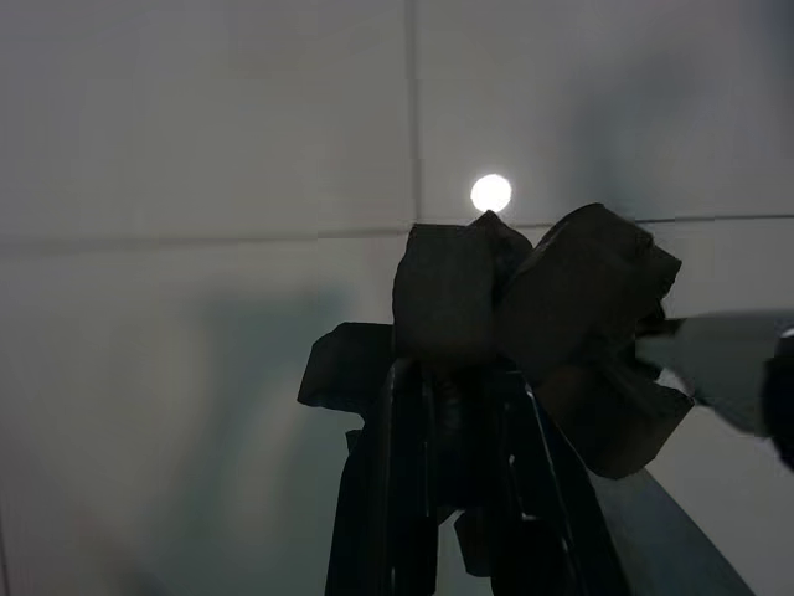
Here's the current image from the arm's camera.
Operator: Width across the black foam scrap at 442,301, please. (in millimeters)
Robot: 21mm
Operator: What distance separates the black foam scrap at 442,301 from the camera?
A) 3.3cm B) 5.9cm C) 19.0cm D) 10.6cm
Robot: D
